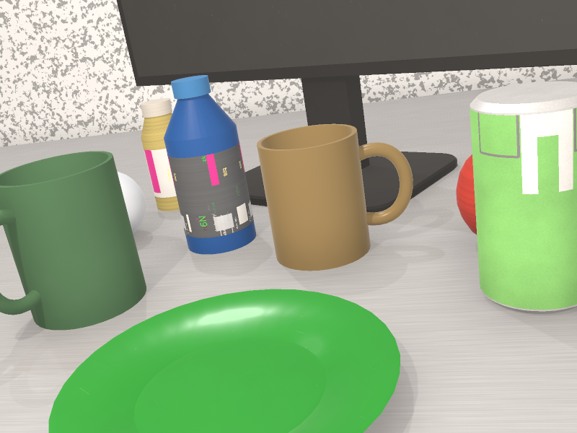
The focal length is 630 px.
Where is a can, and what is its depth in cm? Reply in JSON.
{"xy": [526, 195], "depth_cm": 33.4}
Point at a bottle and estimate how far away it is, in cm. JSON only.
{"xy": [208, 171], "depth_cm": 49.8}
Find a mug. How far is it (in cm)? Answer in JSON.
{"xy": [324, 194], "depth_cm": 44.1}
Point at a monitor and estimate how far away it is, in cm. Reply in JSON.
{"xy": [344, 53], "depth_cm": 59.2}
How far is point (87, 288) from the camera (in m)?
0.426
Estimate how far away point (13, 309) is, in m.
0.411
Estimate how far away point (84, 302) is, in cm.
42.8
